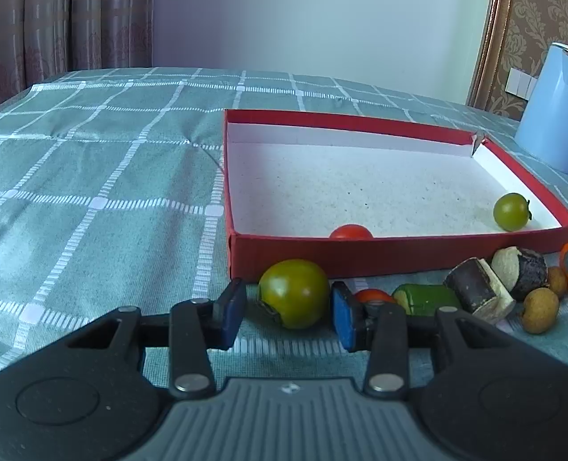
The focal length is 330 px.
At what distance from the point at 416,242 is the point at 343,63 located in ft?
3.469

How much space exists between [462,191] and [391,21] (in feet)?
3.032

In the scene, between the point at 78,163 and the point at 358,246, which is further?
the point at 78,163

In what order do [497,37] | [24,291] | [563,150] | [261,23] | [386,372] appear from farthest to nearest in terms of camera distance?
[261,23] → [497,37] → [563,150] → [24,291] → [386,372]

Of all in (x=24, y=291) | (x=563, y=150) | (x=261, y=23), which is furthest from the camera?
(x=261, y=23)

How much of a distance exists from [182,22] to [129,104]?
0.920m

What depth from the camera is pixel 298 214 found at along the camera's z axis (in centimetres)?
23.1

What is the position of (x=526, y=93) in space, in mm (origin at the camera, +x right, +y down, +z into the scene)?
(842, -461, 849)

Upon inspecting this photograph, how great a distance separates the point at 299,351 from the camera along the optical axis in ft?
0.483

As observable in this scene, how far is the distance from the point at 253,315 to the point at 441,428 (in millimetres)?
123

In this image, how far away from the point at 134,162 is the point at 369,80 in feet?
3.337

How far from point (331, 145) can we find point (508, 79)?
0.964 meters

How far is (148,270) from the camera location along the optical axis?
173 millimetres

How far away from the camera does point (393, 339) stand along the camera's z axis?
79 mm

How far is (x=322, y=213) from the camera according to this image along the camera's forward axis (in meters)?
0.236

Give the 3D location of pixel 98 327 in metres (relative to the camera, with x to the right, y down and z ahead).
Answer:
(-0.053, 0.029, 0.082)

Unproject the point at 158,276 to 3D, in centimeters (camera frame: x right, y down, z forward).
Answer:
(-6.8, 2.6, 17.1)

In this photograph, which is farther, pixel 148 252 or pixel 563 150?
pixel 563 150

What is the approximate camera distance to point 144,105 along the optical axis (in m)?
0.378

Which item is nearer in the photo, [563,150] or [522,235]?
[522,235]

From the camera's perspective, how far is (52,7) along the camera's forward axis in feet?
1.771

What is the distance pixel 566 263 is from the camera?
0.569 ft

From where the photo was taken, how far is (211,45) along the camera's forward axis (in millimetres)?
1079
